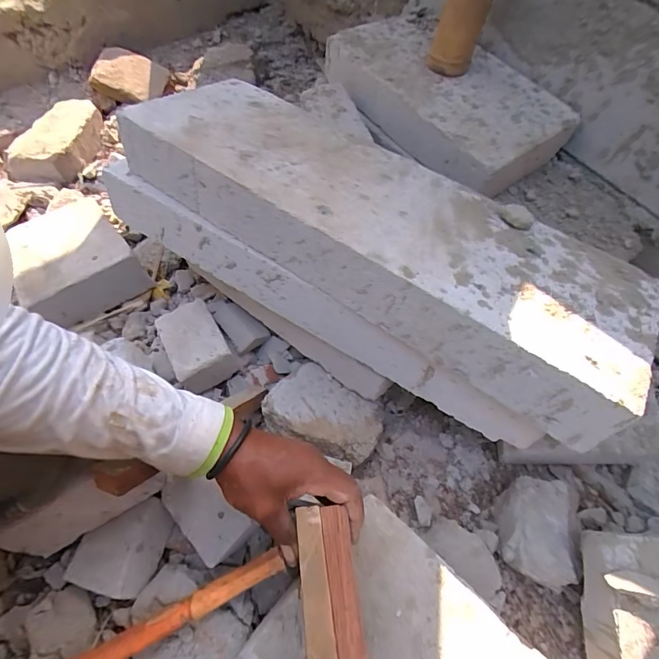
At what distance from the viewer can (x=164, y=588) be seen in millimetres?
410

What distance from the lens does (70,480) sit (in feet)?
1.262

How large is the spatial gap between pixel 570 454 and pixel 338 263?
0.385 m

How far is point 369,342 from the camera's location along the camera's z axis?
1.447 feet

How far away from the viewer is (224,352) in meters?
0.528

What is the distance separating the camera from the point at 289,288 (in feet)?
1.505

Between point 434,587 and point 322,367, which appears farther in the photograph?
point 322,367

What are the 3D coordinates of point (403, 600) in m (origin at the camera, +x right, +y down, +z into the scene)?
(0.070, 0.257, 0.381)

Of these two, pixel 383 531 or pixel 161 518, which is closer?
pixel 383 531

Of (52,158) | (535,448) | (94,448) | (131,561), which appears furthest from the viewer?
(52,158)

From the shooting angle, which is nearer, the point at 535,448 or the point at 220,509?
the point at 220,509

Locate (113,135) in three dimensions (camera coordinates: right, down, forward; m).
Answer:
(-0.501, -0.449, 0.912)

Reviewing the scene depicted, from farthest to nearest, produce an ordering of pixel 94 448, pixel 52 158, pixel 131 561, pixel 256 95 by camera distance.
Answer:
pixel 52 158
pixel 256 95
pixel 131 561
pixel 94 448

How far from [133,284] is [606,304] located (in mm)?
625

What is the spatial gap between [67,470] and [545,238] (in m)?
0.543

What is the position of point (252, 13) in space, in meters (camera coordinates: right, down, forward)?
(-0.218, -0.891, 1.104)

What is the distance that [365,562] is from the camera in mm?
387

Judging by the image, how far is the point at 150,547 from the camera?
1.456 feet

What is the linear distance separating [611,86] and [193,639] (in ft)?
2.888

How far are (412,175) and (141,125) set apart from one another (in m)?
0.324

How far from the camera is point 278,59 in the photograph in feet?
3.550

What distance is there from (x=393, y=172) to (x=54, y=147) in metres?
0.763

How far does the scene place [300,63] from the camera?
1125mm
